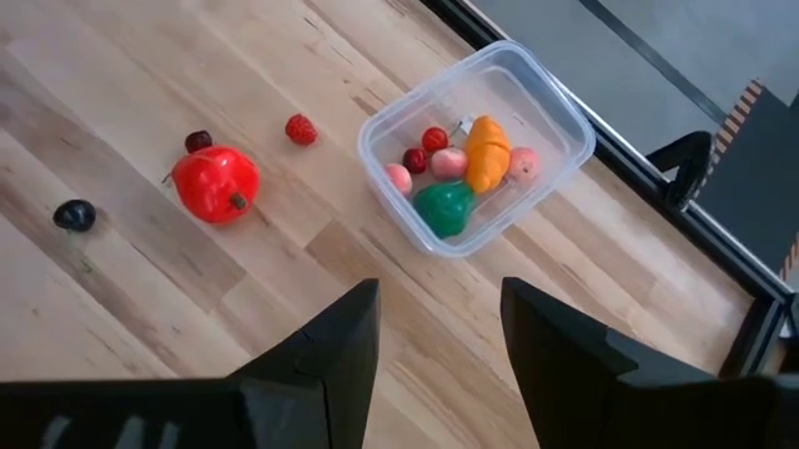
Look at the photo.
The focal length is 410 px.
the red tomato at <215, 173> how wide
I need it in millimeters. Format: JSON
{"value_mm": 57}
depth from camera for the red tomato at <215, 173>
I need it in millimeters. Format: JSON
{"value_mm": 293}
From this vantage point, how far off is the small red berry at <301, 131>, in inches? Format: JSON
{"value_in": 13.8}
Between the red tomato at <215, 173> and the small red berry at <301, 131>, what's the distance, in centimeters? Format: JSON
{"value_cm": 8.6}
